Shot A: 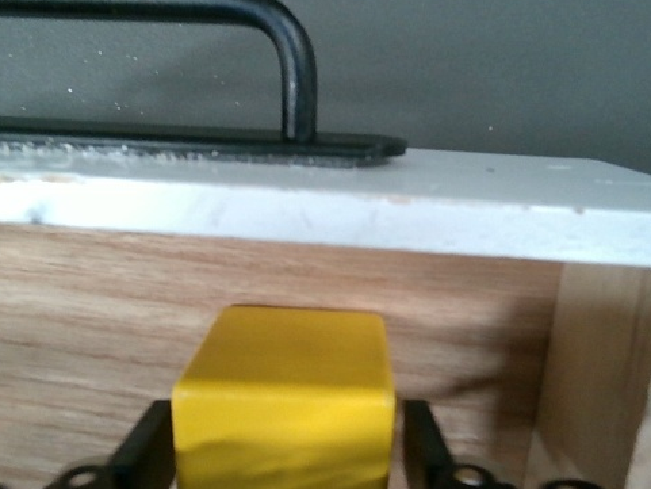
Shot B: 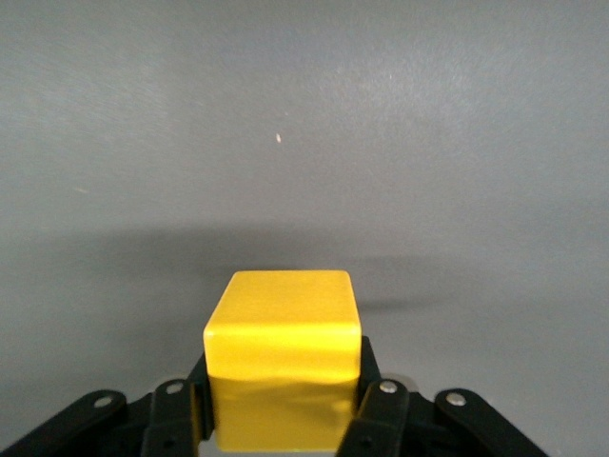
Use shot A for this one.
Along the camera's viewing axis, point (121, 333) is 16cm out.
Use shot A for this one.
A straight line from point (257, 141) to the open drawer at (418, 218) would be 4cm long.
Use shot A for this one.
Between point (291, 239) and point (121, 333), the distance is 10cm.
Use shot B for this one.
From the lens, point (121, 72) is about 21cm away.
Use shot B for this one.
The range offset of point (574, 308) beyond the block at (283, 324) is 13cm.
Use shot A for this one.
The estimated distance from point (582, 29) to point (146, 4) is 22cm.
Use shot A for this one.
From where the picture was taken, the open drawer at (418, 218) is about 8cm away.
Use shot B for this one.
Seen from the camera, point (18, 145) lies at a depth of 22cm.
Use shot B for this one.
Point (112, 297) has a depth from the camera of 24cm.
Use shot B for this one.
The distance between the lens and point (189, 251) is 23cm.
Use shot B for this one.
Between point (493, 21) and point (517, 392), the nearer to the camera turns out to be point (493, 21).
